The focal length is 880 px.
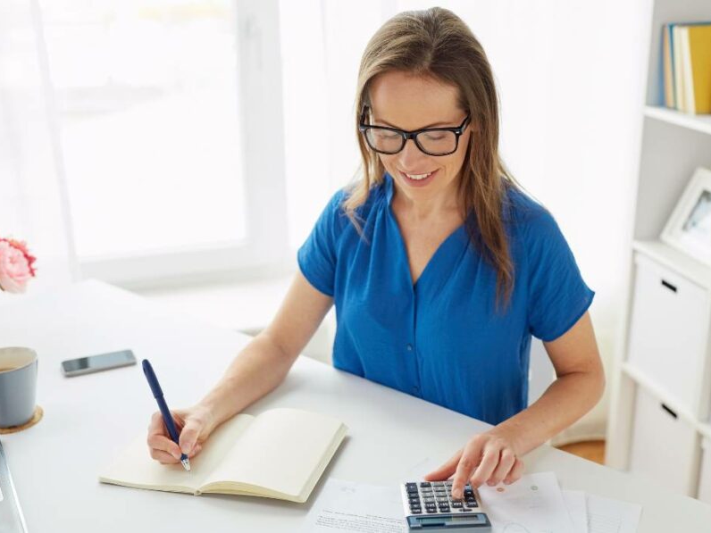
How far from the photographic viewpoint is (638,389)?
241 centimetres

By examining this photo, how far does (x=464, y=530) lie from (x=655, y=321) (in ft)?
4.40

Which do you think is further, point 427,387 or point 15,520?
point 427,387

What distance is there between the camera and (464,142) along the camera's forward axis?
139cm

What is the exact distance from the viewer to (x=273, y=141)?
2608 millimetres

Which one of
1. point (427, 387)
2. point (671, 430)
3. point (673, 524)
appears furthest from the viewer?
point (671, 430)

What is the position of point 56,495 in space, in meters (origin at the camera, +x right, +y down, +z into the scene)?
(-0.41, 0.32, 1.22)

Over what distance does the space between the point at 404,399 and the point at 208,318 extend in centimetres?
114

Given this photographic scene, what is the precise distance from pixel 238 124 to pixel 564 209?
3.31ft

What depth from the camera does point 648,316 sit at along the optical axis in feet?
7.50

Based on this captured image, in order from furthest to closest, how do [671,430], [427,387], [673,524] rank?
[671,430] → [427,387] → [673,524]

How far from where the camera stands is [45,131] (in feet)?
7.30

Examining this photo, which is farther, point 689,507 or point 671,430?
point 671,430

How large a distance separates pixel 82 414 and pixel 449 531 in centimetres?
66

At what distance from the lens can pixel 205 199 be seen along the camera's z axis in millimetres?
2665

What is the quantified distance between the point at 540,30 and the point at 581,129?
320mm

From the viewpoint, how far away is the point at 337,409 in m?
1.45

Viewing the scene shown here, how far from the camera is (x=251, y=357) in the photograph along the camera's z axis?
1513mm

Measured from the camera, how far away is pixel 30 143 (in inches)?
87.5

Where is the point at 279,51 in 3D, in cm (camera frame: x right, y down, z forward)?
(-22, -62, 253)

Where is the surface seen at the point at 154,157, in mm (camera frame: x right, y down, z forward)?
(-588, -318, 2587)

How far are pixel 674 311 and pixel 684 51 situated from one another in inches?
24.8

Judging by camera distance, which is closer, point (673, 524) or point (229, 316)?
point (673, 524)
